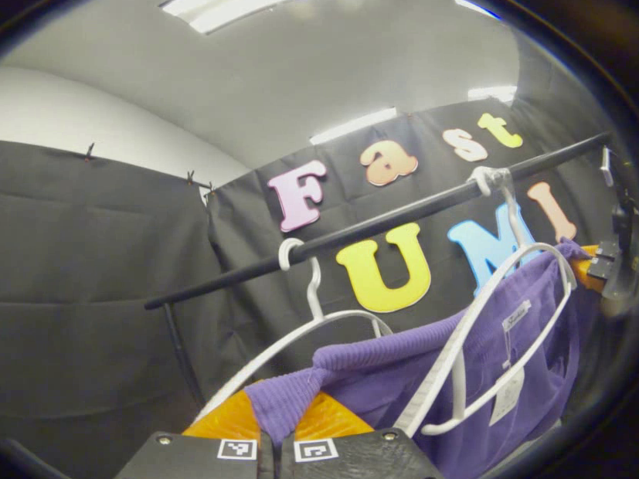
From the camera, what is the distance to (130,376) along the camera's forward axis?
0.497m

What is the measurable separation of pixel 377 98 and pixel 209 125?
188.7cm

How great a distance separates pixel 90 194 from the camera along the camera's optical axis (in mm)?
661

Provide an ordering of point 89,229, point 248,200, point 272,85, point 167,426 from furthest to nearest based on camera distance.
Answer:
1. point 272,85
2. point 248,200
3. point 89,229
4. point 167,426

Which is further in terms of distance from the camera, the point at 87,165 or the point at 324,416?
the point at 87,165

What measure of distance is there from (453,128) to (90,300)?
172.0 centimetres

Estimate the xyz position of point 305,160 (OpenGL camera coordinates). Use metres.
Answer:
(-0.057, 0.452, -1.187)

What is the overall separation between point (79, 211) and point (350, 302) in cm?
113.5

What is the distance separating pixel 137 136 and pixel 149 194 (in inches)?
29.10

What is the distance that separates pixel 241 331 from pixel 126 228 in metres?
0.723

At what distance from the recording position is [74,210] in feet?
1.874

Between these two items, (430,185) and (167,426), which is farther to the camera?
(430,185)

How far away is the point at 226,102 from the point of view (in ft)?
6.216

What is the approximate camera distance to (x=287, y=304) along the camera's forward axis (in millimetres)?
986

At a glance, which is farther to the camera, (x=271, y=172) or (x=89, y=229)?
(x=271, y=172)

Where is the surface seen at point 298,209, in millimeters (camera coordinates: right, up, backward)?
(-91, 152, -1098)

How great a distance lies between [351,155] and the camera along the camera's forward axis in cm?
111.8

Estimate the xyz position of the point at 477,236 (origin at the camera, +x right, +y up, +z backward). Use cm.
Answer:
(58.8, 2.2, -77.7)

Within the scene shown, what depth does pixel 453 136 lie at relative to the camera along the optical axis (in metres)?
0.976

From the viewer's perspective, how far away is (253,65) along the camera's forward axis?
160.2cm

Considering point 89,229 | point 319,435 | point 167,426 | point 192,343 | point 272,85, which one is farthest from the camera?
point 272,85

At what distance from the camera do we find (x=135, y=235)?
80.0 centimetres

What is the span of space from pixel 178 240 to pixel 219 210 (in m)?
0.326
